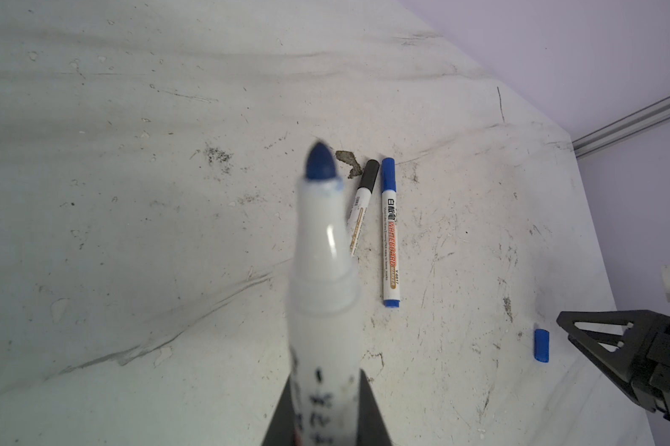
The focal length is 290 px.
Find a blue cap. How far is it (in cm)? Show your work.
Pixel: (388, 164)
Opposite edges: (388, 157), (389, 189)
Span in the image = sqrt((389 - 388)^2 + (189 - 157)^2) = 32 px
Physical span: about 3.2 cm
Depth = focal length * physical span / span in the image = 290 * 3.2 / 32 = 29.0 cm
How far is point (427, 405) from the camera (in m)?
0.246
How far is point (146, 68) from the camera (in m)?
0.203
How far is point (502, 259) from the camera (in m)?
0.364
